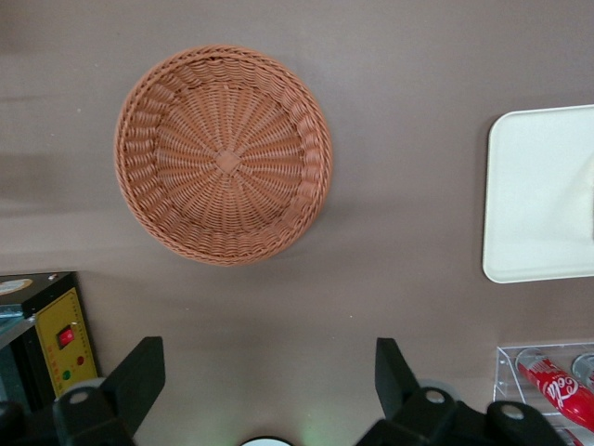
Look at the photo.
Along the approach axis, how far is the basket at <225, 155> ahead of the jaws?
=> Roughly 15.1 in.
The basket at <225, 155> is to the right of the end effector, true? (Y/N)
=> N
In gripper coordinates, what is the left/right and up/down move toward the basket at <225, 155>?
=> 3.7 in to the left, 3.8 in up.
